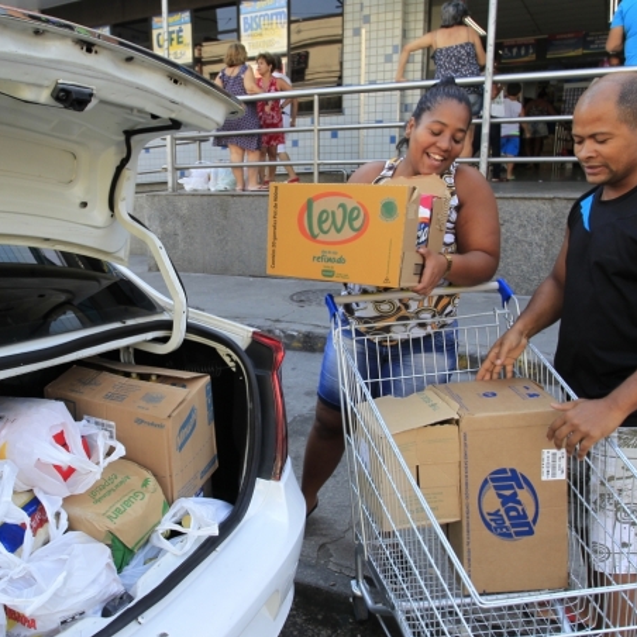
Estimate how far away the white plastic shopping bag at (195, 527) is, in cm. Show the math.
Edges: (211, 497), (173, 554)
Physical size ≈ 19.8 cm
Size in the image = √((211 - 173)² + (554 - 497)²) = 69 px
Focal length ≈ 670 px
Depth = focal length × physical size / size in the image = 670 × 19.8 / 69 = 192.3 cm
